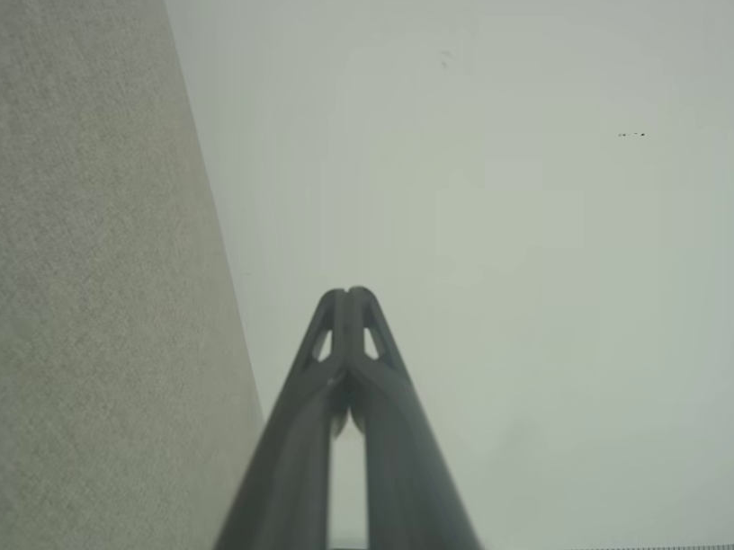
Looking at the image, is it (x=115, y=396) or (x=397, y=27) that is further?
(x=397, y=27)

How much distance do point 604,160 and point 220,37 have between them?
0.53m

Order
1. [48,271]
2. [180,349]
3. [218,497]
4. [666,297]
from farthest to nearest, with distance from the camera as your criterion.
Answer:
[666,297] → [218,497] → [180,349] → [48,271]

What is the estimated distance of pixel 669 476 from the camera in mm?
931

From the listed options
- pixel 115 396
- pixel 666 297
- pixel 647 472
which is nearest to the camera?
pixel 115 396

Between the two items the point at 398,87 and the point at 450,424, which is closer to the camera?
the point at 398,87

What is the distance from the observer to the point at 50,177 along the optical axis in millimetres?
194

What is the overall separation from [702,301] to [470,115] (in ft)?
1.80

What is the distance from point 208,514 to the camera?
1.189 ft

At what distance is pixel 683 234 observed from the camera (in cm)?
68.4

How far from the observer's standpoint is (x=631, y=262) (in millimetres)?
713

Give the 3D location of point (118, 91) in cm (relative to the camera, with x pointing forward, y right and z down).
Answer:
(25.2, -14.4, -10.7)

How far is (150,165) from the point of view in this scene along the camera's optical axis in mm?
288

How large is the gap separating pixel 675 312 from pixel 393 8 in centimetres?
69.3

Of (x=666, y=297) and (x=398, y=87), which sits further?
(x=666, y=297)

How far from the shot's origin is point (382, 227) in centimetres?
66.8

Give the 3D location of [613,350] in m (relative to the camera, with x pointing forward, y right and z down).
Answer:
(0.823, 0.462, 0.140)

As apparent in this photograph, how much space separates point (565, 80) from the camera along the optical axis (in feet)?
1.83

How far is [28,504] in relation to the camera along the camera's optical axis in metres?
0.18

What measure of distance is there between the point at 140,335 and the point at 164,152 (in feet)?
0.43

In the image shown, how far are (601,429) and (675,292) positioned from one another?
0.32m

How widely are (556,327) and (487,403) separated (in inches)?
8.76

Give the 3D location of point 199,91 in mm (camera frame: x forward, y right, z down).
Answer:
(550, -211, -232)
